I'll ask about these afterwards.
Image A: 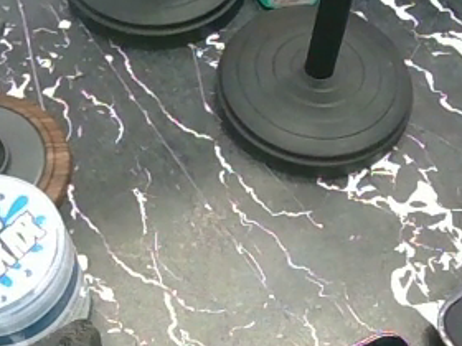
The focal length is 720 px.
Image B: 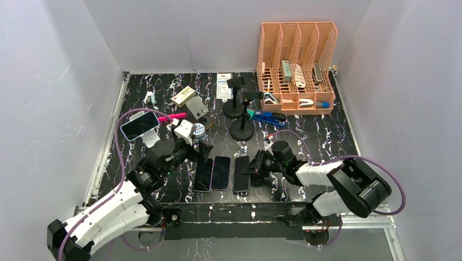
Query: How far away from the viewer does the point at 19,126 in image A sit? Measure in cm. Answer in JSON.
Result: {"answer_cm": 38.6}
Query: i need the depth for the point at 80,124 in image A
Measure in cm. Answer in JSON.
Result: {"answer_cm": 40.2}
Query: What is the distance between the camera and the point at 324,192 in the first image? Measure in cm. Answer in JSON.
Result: {"answer_cm": 38.4}
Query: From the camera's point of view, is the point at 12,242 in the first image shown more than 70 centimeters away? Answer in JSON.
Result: {"answer": false}
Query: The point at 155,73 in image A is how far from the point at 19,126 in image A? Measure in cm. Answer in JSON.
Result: {"answer_cm": 8.3}
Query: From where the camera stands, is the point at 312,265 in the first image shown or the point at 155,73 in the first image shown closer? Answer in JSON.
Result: {"answer": "point at 312,265 in the first image shown"}
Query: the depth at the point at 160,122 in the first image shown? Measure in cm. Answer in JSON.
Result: {"answer_cm": 40.5}
